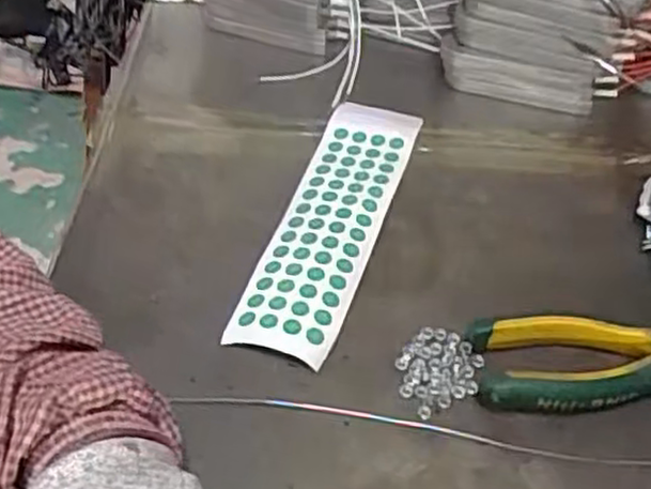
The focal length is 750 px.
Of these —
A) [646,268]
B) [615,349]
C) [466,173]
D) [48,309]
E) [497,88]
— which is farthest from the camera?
[497,88]

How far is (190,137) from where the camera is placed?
50.6 centimetres

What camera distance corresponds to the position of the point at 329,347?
15.49 inches

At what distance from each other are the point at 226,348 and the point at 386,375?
0.09m

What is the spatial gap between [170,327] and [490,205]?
0.705 feet

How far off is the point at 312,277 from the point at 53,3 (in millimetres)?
897

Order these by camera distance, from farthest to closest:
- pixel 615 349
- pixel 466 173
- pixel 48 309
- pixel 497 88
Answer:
1. pixel 497 88
2. pixel 466 173
3. pixel 615 349
4. pixel 48 309

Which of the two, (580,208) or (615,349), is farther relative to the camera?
(580,208)

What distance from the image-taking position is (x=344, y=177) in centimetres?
48.1

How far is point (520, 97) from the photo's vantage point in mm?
551

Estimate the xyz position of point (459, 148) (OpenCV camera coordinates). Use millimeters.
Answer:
(91, -66, 511)

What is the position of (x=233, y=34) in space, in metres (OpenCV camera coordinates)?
(-0.075, -0.170, 0.608)

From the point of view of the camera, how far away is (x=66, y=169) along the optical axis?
1646mm

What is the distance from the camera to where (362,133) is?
1.680 feet

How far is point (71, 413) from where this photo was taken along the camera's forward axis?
0.893 feet

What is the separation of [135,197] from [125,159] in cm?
3.8

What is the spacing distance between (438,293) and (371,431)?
0.09 metres

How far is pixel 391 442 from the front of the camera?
362 mm

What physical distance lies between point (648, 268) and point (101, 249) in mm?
324

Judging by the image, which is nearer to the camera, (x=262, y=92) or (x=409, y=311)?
(x=409, y=311)

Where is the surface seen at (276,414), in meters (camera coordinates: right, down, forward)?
(-0.024, 0.083, 0.369)

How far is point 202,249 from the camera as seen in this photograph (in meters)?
0.45

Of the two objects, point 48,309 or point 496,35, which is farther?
point 496,35
